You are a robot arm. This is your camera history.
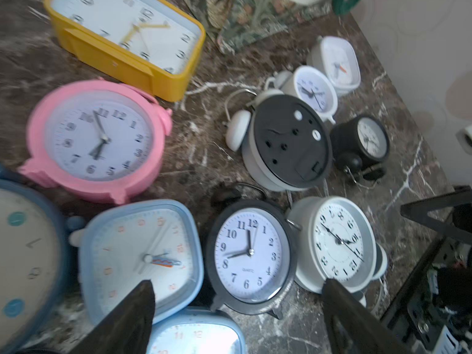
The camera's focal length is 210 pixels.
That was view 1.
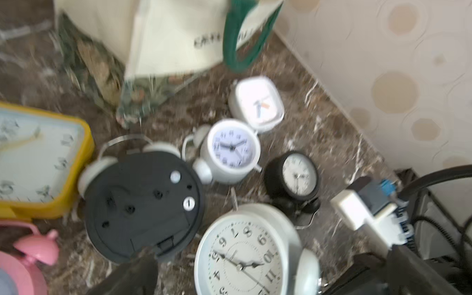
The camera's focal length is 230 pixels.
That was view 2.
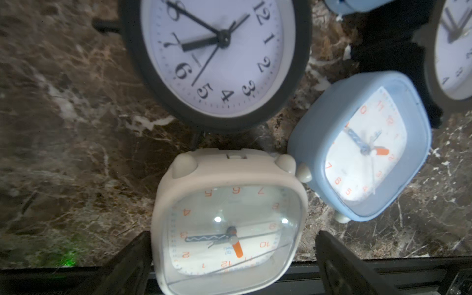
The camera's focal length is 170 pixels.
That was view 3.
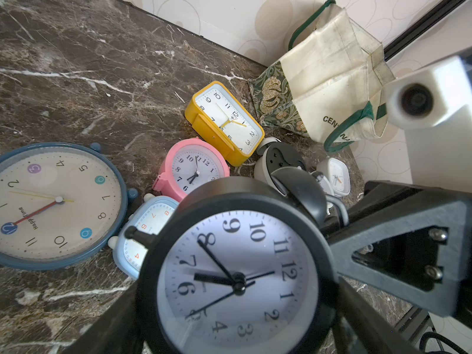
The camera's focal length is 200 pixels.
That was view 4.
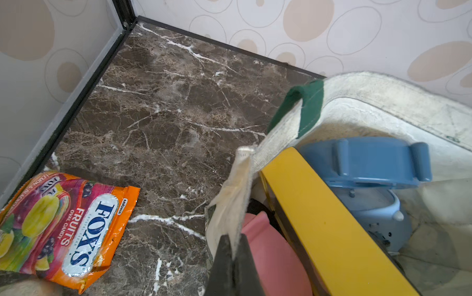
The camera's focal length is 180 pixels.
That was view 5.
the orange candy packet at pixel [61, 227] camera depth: 23.4 centimeters
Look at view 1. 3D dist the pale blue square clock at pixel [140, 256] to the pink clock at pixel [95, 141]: 10.8 centimeters
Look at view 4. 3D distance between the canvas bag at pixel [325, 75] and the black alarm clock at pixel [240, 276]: 45.1 centimeters
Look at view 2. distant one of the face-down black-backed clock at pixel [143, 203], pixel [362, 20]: pixel [362, 20]
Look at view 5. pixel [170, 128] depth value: 34.2 centimeters
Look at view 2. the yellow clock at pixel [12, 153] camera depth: 28.3 centimeters
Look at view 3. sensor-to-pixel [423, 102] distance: 11.0 centimeters
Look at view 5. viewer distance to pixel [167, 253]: 27.1 centimeters
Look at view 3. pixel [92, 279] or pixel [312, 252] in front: pixel [92, 279]
